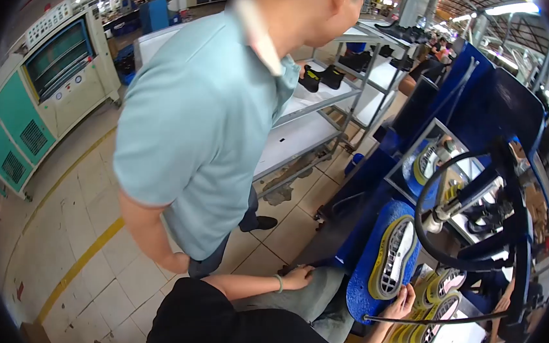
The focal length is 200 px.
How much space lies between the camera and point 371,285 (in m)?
0.406

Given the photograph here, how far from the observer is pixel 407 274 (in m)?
0.432

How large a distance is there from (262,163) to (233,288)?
0.842m

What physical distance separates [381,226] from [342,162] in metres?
1.301

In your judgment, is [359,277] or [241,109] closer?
[241,109]

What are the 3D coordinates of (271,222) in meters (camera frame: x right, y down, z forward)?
(-0.021, 0.361, 1.366)

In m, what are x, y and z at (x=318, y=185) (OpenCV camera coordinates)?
(0.360, 0.119, 1.600)

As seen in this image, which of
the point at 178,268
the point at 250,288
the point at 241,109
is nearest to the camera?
the point at 241,109

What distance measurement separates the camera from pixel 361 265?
1.473 feet

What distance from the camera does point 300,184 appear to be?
1.585 m

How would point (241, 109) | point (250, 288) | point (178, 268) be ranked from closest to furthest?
point (241, 109)
point (250, 288)
point (178, 268)

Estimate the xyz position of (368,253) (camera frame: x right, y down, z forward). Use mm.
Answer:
(258, 227, 466)

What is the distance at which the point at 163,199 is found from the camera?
0.230m

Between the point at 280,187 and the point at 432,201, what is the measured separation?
110.2 centimetres

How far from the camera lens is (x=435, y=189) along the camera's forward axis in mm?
630

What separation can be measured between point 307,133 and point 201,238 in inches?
45.18

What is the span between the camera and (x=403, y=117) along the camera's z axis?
2.212 ft

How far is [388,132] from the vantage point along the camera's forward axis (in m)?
0.867

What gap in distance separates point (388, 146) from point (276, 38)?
77.4 cm

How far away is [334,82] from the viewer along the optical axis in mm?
1075

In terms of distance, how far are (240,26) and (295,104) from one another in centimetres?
81.4

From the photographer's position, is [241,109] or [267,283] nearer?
[241,109]
